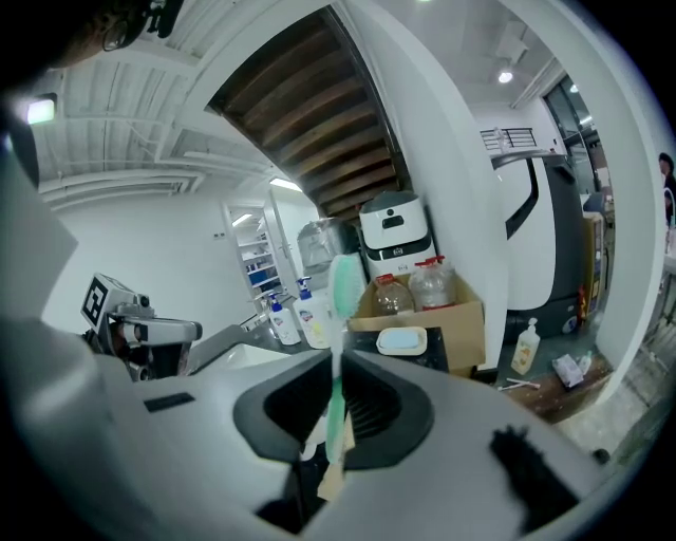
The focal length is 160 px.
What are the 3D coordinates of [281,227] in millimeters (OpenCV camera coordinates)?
(-960, -697, 2523)

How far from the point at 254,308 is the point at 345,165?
2.530 m

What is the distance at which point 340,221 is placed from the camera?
1.601 metres

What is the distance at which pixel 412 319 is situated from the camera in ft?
1.938

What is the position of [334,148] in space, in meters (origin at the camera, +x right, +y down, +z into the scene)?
(-0.055, -1.373, 1.553)

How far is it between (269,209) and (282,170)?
1159 mm

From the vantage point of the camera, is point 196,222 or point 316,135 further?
point 196,222

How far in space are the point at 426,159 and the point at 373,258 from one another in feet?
2.674

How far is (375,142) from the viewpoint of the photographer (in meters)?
1.459

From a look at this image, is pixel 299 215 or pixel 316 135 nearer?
pixel 316 135

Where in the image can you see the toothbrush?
(341, 317)

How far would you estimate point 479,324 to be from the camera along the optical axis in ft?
1.567

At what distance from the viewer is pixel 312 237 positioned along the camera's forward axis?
1574mm

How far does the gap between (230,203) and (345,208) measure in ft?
6.561

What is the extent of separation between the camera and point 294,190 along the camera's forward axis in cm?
322.9

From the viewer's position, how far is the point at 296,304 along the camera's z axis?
409mm

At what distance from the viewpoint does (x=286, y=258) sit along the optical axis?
2619mm

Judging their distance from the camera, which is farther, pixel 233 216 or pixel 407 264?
pixel 233 216
